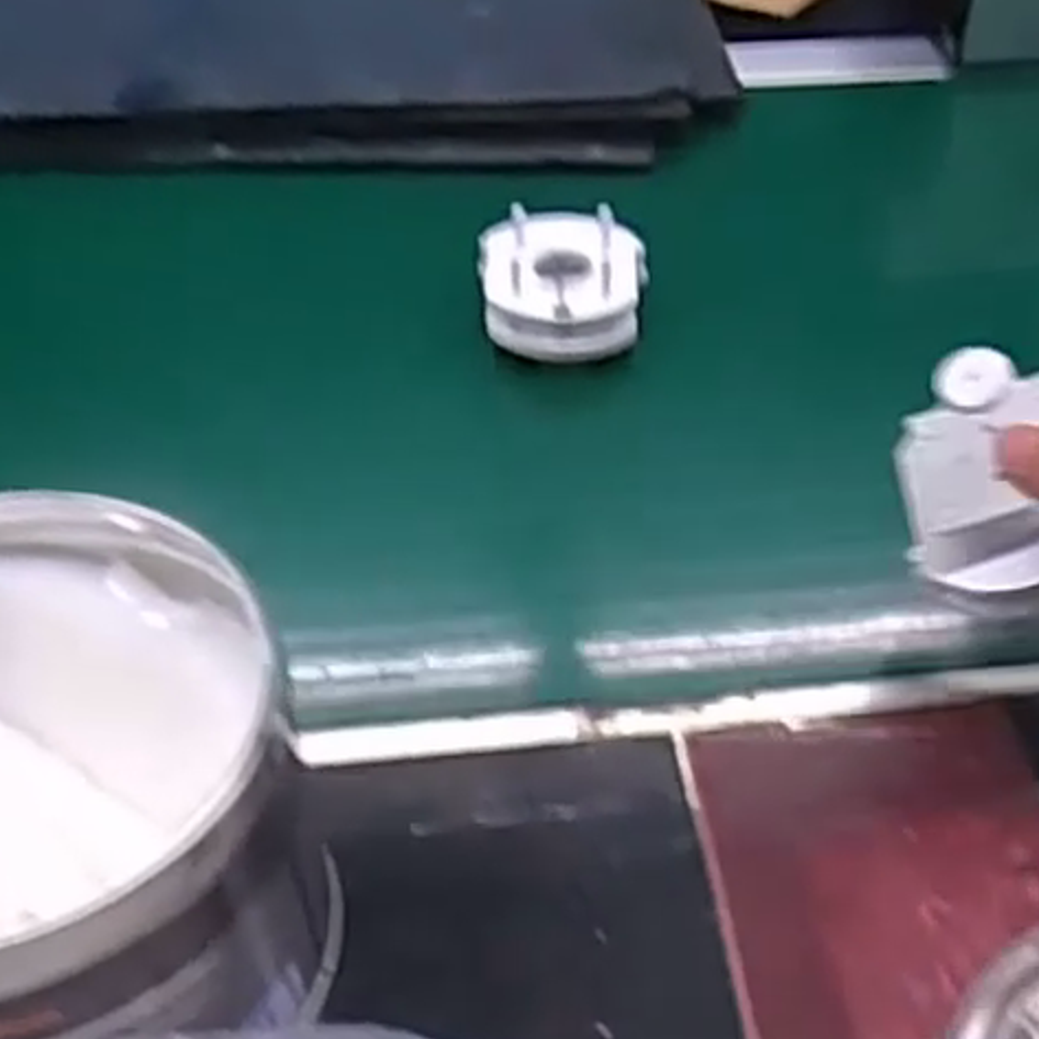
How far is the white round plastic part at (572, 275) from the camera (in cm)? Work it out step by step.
Edge pixels: (477, 278), (648, 278)
True size ≈ 6.6 cm
Size in pixels = 648 − 477 = 171 px
Focal length ≈ 1460 px
Distance = focal length × true size ÷ size in pixels = 1460 × 6.6 ÷ 171 = 56.4 cm
